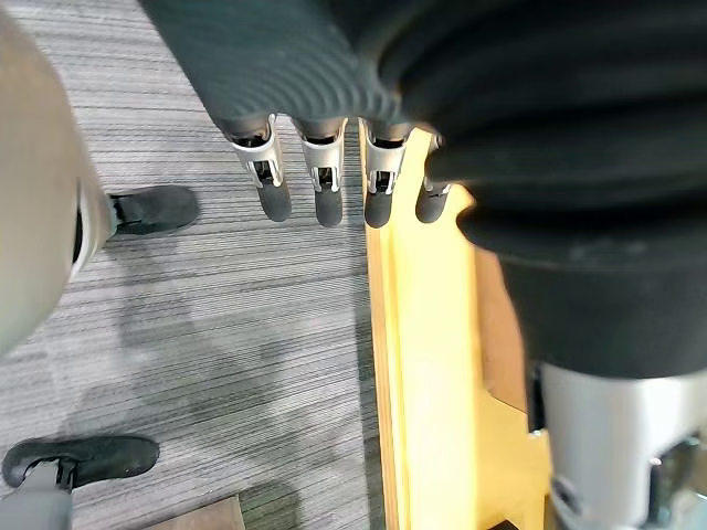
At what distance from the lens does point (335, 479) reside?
64.5 centimetres

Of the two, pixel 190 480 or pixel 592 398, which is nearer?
pixel 592 398

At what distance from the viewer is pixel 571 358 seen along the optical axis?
0.061 m

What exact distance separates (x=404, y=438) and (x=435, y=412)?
56 millimetres

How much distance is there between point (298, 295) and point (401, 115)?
0.524 meters

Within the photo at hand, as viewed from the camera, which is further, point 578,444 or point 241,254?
point 241,254

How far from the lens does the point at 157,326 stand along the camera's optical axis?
0.503 metres

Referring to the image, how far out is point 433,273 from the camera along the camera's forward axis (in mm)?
446

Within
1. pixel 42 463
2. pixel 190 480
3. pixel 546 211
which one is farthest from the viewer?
pixel 190 480

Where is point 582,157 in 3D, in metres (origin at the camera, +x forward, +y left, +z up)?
(0.049, -0.032, 0.017)

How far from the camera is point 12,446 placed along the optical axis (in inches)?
17.32

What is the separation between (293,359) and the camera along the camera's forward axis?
592 millimetres

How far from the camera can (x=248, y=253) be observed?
0.548 m

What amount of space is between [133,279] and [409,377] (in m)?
0.420

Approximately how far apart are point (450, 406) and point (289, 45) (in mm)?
491

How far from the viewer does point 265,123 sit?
0.336 ft

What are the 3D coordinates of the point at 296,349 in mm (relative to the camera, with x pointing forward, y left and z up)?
(594, 120, -132)

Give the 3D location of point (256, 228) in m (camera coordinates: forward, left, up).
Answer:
(0.552, 0.178, 0.079)

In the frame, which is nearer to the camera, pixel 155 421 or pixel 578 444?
pixel 578 444

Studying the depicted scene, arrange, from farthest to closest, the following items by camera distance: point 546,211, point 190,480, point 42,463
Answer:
point 190,480 > point 42,463 > point 546,211

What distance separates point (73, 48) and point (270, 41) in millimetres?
599

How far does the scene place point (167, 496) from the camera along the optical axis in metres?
0.525

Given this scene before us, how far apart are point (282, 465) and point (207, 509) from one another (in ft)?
0.430
